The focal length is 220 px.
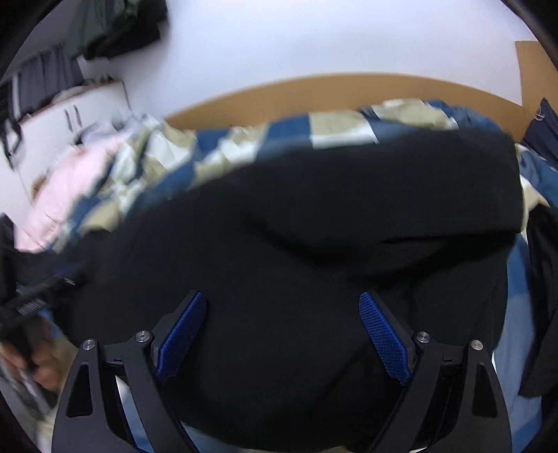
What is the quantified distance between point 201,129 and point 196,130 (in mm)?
24

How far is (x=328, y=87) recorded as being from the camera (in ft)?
2.172

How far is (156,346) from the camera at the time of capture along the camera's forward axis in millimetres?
68

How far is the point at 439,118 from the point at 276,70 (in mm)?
634

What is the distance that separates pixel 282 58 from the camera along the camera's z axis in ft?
2.103

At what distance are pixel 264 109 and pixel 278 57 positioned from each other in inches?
9.65

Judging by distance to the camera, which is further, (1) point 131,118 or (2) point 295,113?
(1) point 131,118

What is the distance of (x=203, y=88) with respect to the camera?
2.609 feet

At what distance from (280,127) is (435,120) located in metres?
0.535

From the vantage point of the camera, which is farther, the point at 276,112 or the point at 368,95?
the point at 276,112

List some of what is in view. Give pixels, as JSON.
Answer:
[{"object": "white cabinet", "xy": [70, 118]}]

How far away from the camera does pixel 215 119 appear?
2.848ft

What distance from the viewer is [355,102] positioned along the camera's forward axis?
662mm

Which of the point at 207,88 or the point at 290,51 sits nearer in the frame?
the point at 290,51

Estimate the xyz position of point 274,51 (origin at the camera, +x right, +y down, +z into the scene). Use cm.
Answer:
(-2.5, -73.4, 62.6)

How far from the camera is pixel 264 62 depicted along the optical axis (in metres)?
0.670

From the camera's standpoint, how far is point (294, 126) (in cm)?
68.5

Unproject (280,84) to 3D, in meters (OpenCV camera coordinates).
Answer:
(-0.004, -0.596, 0.706)
